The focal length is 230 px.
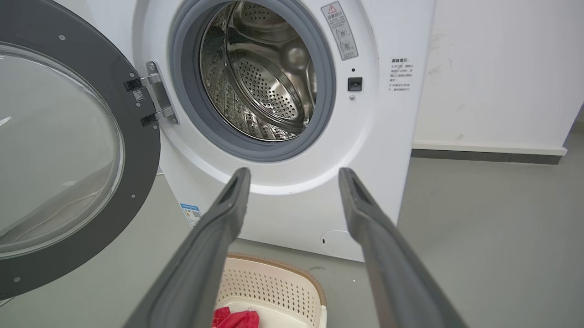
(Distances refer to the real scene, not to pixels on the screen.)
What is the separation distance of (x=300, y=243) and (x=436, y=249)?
1.252 feet

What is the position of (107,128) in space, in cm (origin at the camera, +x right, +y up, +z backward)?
(-35.3, 6.4, -43.3)

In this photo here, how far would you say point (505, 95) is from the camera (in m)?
0.780

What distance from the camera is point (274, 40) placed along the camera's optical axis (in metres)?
0.721

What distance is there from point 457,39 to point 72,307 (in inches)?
56.69

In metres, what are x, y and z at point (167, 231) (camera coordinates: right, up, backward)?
(-0.439, -0.252, -0.809)

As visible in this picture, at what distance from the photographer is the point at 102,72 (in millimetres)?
401

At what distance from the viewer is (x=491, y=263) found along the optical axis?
568 millimetres

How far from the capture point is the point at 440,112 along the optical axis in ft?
2.873

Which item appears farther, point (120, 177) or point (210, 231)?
point (120, 177)

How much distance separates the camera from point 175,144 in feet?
1.839

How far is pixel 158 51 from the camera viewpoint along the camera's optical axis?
45.4cm

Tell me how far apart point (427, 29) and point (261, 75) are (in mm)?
591

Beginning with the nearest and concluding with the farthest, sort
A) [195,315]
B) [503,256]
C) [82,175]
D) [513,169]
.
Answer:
[195,315] → [82,175] → [503,256] → [513,169]

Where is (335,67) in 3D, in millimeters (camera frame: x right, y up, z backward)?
(73, 154, -368)

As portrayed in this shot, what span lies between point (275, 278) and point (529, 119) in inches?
41.05

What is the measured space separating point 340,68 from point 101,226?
563 mm

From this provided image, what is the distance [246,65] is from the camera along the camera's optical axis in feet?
2.585

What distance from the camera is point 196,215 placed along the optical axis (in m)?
0.695

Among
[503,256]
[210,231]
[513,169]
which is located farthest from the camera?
[513,169]

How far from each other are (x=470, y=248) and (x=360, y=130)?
0.522m

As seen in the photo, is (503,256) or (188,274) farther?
(503,256)

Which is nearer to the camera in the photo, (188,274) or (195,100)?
(188,274)
